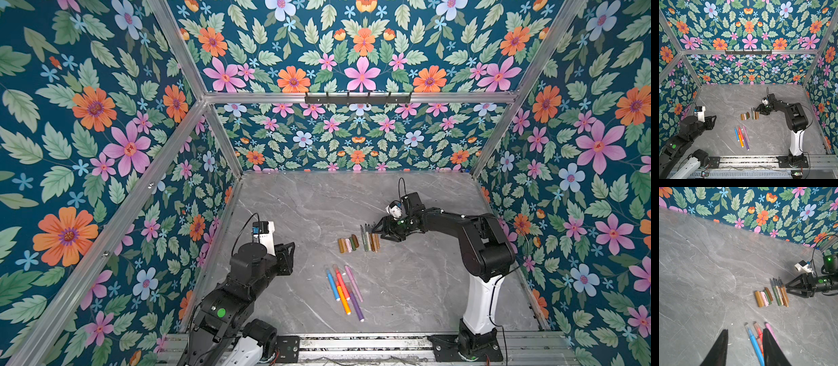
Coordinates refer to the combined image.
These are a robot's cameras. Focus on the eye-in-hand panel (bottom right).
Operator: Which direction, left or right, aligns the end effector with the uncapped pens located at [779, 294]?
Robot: right
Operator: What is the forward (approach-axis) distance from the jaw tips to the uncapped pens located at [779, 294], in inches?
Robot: 11.8
